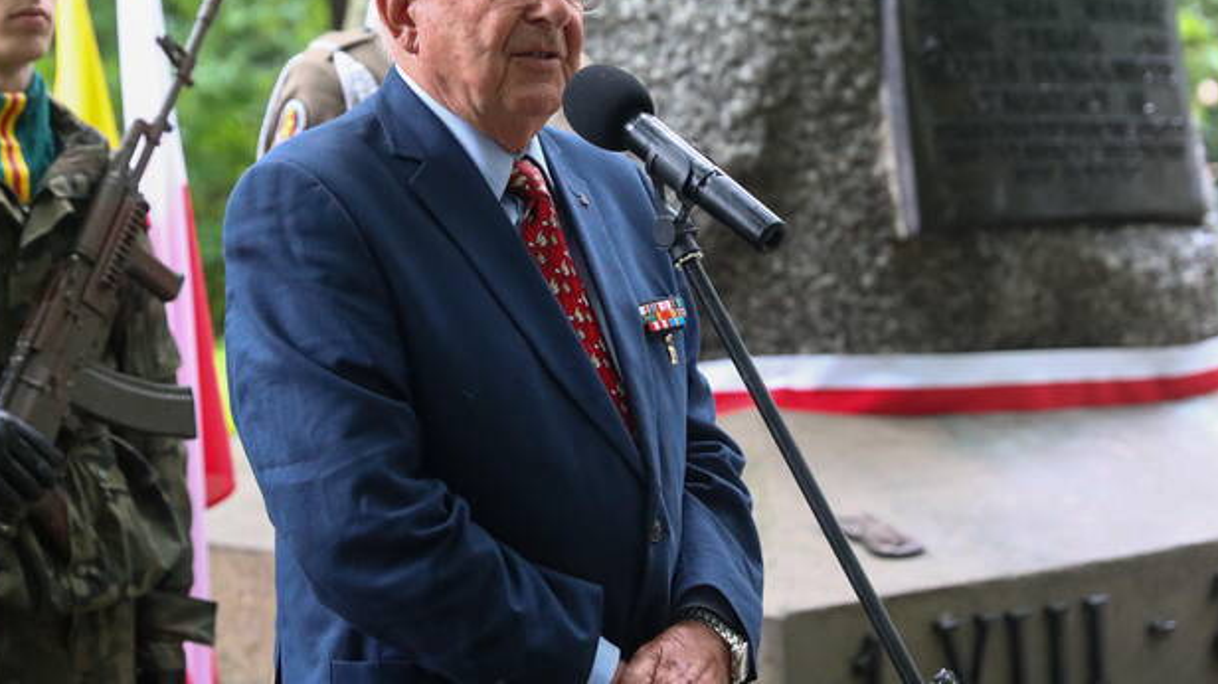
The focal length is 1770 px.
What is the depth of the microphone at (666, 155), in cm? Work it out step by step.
Opposite edges: (566, 86), (785, 230)
True size across the view ≈ 32.7 cm
Size in pixels = √((785 − 566)² + (230 − 86)²) = 262 px
Distance = focal length × true size ÷ size in pixels = 1770 × 32.7 ÷ 262 = 220.9 cm
